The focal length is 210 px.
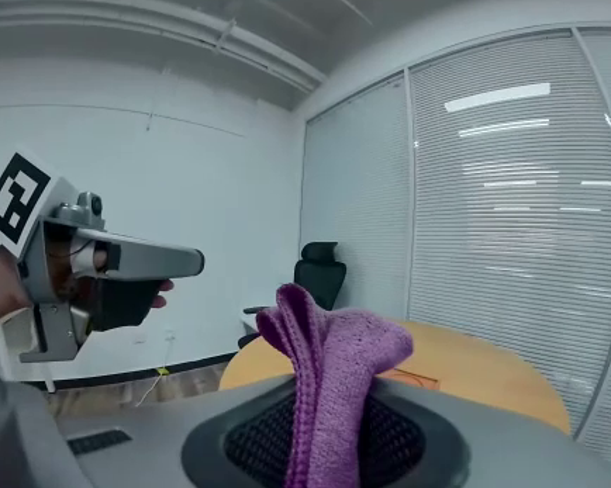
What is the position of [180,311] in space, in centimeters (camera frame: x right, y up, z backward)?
(-106.5, -53.9, -164.5)

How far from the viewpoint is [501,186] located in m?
0.778

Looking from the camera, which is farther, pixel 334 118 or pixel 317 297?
pixel 334 118

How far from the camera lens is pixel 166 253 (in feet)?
0.513

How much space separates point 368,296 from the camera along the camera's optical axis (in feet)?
4.627

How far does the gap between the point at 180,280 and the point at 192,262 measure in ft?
5.855

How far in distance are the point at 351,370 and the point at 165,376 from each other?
2164 mm

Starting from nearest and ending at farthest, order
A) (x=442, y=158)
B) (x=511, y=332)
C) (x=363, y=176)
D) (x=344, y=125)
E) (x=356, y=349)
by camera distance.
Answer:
(x=356, y=349), (x=511, y=332), (x=442, y=158), (x=363, y=176), (x=344, y=125)

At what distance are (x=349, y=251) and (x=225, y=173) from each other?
1.285m

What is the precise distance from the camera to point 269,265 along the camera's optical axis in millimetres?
2103

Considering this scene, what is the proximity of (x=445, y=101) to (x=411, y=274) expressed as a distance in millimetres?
1090

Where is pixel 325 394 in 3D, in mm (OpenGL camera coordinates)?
(6, -57, -68)

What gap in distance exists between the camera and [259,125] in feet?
6.742

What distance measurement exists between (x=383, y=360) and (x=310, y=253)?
160.9cm

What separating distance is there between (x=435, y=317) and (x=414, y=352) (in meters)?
0.493

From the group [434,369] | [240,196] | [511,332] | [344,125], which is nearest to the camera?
[434,369]

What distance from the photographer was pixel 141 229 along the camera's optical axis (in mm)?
1496

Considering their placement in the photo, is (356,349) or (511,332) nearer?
(356,349)

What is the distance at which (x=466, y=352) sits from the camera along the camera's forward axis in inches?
23.26

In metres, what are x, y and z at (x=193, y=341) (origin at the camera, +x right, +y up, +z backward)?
(-1.014, -0.825, -1.689)

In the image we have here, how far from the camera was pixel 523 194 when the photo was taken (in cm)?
69.5

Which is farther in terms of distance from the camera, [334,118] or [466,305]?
[334,118]

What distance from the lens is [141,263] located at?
14.2cm
